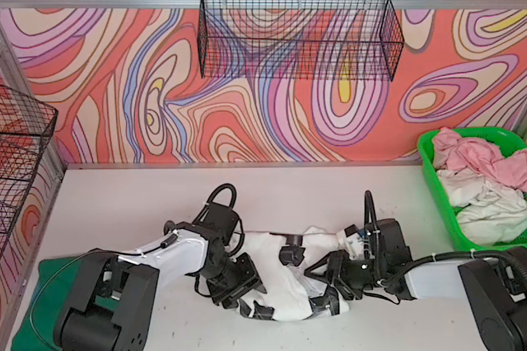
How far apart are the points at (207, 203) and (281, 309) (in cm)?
26.7
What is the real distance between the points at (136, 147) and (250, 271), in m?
0.552
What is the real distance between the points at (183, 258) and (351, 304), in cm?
42.3
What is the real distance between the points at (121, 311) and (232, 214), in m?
0.365
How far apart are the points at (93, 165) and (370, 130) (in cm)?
75.3
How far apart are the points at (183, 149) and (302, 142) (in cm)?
31.6
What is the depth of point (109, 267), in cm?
57.9
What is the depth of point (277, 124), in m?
1.199
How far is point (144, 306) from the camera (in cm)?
54.5
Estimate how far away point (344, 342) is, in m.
0.925
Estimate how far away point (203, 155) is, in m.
1.261
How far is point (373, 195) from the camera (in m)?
0.883
